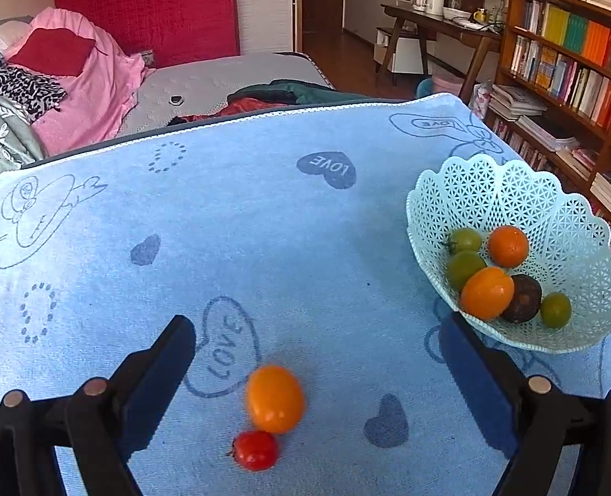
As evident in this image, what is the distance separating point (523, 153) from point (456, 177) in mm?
1590

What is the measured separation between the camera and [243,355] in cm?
22.8

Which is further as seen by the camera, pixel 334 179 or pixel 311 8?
pixel 311 8

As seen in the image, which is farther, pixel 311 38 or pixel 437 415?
pixel 311 38

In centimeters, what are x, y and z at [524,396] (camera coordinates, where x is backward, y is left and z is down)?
(-6.6, -5.6, 4.0)

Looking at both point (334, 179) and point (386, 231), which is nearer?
point (386, 231)

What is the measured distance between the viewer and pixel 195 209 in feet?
1.066

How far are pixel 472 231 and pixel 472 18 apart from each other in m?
2.022

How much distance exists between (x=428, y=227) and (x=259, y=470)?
234 mm

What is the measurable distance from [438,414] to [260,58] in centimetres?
218.6

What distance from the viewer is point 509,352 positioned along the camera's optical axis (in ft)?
0.703

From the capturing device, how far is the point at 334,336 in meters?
0.238

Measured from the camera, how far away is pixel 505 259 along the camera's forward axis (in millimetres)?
250

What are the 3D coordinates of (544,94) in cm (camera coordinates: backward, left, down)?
(-112.8, -111.9, -70.4)

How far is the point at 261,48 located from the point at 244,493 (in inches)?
134.57

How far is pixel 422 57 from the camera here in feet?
7.915

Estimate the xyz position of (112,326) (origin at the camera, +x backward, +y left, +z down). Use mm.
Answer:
(-233, 158, 67)

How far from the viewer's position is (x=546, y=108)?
1321mm

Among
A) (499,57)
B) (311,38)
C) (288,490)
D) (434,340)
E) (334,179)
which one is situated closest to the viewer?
(288,490)

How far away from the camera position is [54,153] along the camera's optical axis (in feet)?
2.748

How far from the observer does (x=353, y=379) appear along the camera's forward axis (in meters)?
0.216

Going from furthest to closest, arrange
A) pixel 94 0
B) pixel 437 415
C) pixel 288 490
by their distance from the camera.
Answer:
1. pixel 94 0
2. pixel 437 415
3. pixel 288 490

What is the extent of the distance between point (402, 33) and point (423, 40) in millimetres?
194
